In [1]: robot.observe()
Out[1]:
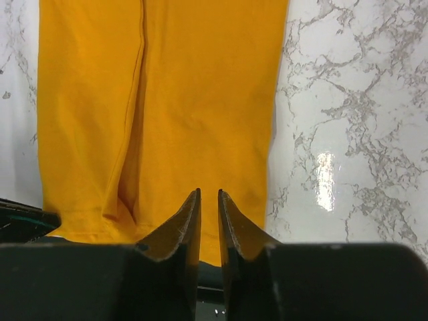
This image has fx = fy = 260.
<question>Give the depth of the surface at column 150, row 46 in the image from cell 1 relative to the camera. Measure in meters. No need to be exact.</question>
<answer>Around 0.21 m.</answer>
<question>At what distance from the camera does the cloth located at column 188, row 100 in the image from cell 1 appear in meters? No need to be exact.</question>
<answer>Looks like 0.20 m.</answer>
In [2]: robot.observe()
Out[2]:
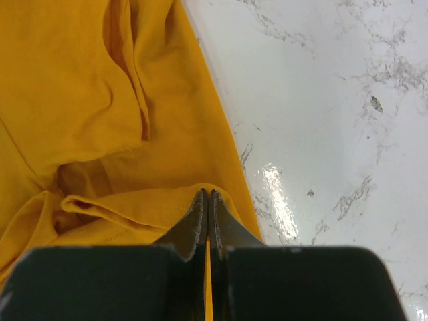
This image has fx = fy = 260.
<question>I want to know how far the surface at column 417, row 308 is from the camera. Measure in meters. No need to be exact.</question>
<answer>Approximately 0.20 m.</answer>
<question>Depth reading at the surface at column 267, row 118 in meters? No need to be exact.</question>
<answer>It's about 0.19 m away.</answer>
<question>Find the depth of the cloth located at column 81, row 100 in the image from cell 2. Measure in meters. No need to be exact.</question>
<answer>Maybe 0.18 m.</answer>
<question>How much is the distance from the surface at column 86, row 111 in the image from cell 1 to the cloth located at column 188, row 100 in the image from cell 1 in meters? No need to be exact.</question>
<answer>About 0.09 m apart.</answer>
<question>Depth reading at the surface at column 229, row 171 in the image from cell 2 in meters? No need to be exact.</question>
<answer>0.19 m from the camera.</answer>
